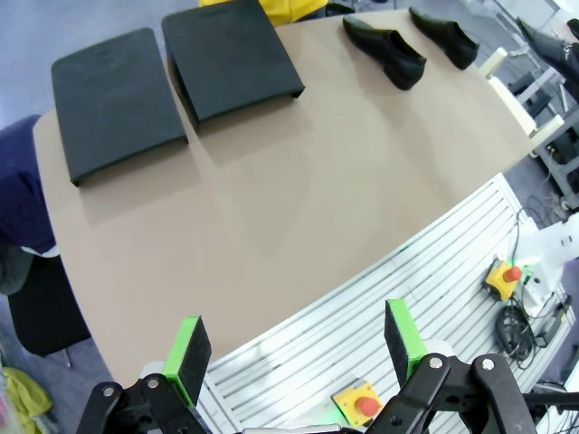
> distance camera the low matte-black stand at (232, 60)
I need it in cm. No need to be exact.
56
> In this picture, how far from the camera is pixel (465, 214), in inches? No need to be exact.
32
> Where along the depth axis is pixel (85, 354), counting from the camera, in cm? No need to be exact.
119
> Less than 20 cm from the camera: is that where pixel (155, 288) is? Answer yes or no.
No
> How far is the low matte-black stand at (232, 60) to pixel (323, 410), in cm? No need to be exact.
71
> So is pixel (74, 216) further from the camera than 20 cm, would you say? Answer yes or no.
Yes
